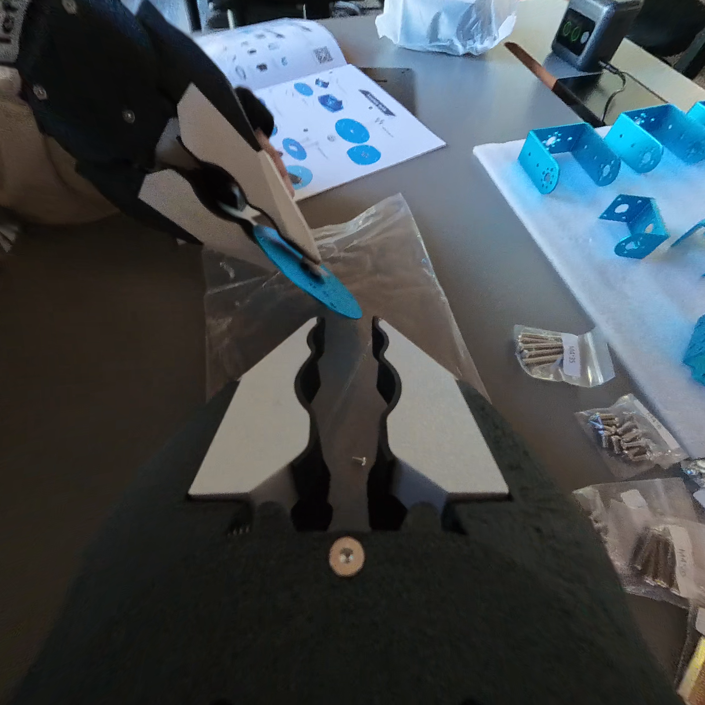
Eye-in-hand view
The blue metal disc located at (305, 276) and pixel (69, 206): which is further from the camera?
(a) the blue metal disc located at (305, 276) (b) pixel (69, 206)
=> b
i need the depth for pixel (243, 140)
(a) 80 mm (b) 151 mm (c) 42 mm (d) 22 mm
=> b
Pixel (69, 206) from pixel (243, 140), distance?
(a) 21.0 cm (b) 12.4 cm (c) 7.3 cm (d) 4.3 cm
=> a
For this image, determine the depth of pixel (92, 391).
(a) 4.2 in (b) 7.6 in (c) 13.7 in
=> b
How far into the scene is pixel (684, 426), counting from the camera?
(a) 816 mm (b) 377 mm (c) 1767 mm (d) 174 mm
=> d
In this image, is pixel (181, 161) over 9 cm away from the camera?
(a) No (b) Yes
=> b
